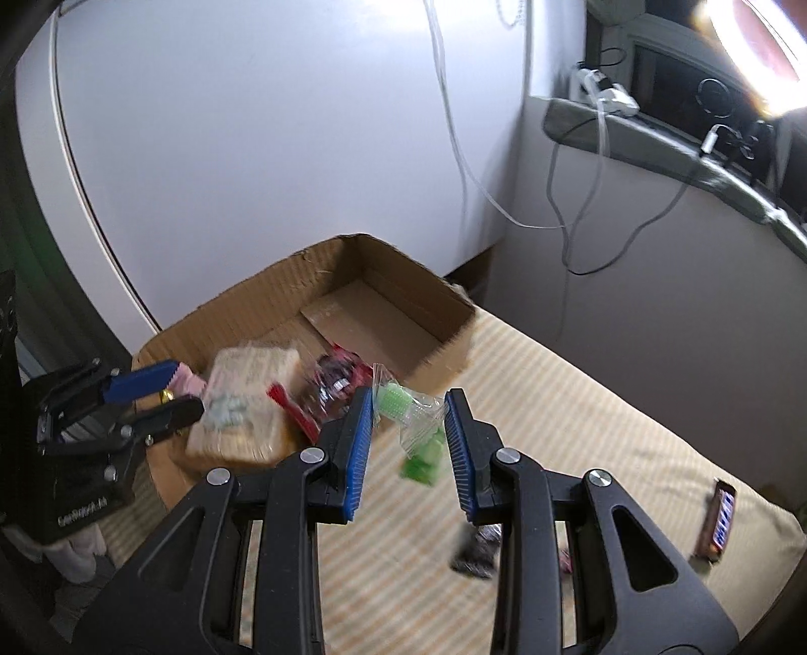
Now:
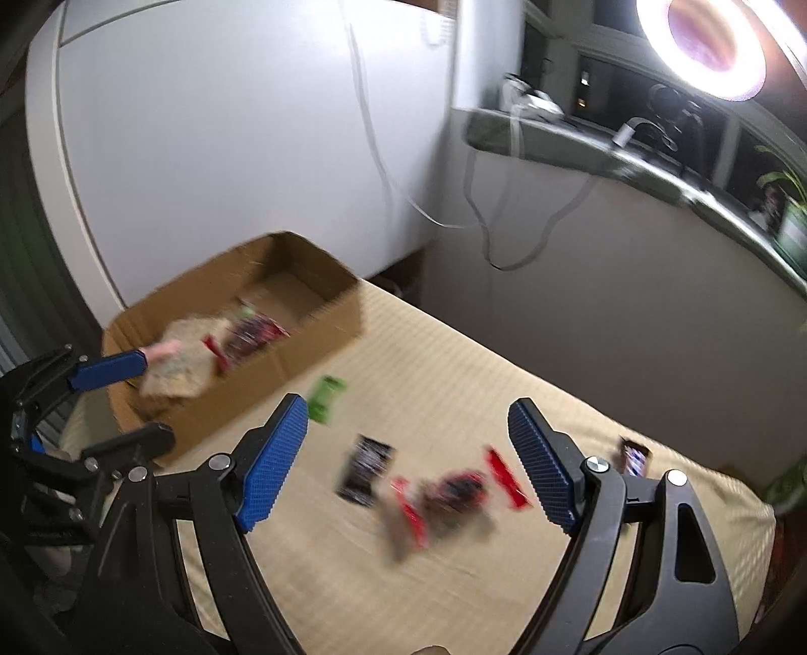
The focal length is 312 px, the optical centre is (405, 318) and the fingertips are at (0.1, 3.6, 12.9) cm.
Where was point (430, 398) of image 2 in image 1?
[546, 444]
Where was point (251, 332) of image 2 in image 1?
[337, 381]
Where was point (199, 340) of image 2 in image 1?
[262, 384]
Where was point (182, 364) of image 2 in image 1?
[241, 414]
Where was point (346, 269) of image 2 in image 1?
[457, 293]
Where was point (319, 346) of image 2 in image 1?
[423, 390]
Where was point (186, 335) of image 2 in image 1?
[242, 371]
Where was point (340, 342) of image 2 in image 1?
[443, 380]
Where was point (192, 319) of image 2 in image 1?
[248, 348]
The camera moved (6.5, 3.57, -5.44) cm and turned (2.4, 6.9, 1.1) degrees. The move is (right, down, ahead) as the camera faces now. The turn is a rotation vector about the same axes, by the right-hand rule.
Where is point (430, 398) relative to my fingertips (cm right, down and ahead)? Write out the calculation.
Match in image 1: (546, 444)
Lens distortion: too large to triangulate
Estimated depth ≈ 26.5 cm
Right of the camera ≈ 2.2 cm
Down from the camera ≈ 7.0 cm
Offset = (right, down, depth) - fingertips = (2.2, 7.0, 26.5) - (0.1, 3.6, 12.9) = (2.1, 3.4, 13.6) cm
Between the fingers? no
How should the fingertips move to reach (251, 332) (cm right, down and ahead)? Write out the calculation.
Match in image 1: (337, 381)
Lens distortion: small
With the camera's turn undone = (337, 381) rotated by (-2.4, -6.9, -1.1) degrees = (297, 399)
Shift in y = 399 - 332 = 67 px
Pixels from centre = 399 - 318 = 81 px
Depth = (focal length * move down - pixels from centre * move ahead) / shift = (312 * 3.57 - 81 * (-5.44)) / 67 = (1113.84 - (-440.64)) / 67 = 1554.48 / 67 = 23.2 cm
Right of the camera ≈ -12.6 cm
Down from the camera ≈ 1.2 cm
Offset = (right, down, depth) - fingertips = (-12.6, 1.2, 23.2) - (0.1, 3.6, 12.9) = (-12.7, -2.4, 10.3) cm
Between the fingers? no
